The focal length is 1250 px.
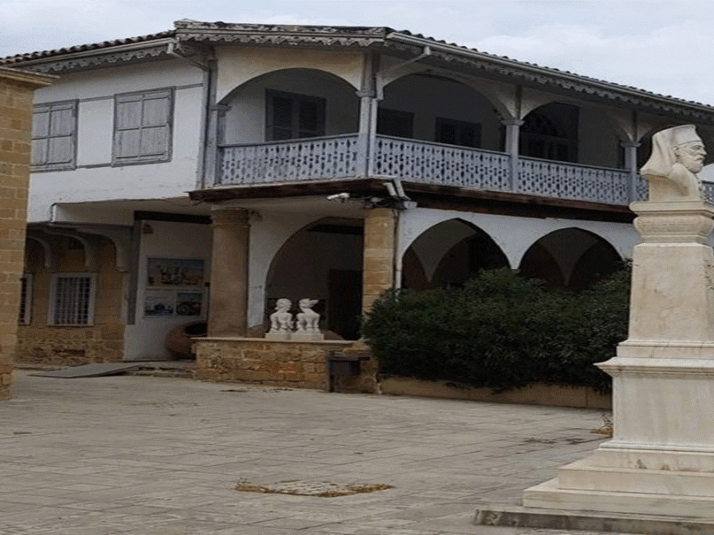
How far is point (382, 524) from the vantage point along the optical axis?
23.6 ft

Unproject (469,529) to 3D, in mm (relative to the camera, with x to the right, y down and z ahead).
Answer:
(633, 1482, 7065)

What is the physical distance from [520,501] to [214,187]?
1374cm

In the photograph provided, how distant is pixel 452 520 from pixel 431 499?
3.12 ft

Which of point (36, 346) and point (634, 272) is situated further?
point (36, 346)

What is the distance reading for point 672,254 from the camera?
7.73m

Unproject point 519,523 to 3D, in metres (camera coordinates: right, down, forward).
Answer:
(0.94, 1.47, 7.21)

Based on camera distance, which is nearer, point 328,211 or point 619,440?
point 619,440

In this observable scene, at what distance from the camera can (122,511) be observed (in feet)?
25.3

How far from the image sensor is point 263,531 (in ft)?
23.0

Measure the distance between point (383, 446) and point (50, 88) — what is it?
14.1 m

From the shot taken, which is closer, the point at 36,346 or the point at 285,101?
the point at 285,101

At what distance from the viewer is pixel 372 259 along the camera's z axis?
1956 centimetres

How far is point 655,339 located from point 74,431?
705 cm

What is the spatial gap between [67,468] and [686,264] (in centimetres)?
506

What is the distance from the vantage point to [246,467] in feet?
33.0

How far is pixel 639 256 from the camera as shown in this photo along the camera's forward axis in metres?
7.84

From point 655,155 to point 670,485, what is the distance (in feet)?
6.92

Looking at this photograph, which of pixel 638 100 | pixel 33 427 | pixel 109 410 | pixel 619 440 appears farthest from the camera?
pixel 638 100

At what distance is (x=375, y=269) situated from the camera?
19560 mm

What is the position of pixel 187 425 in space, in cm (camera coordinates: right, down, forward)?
(-183, 171, 1354)

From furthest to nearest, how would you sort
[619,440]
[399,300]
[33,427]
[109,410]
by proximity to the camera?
1. [399,300]
2. [109,410]
3. [33,427]
4. [619,440]

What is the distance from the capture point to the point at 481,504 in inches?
316
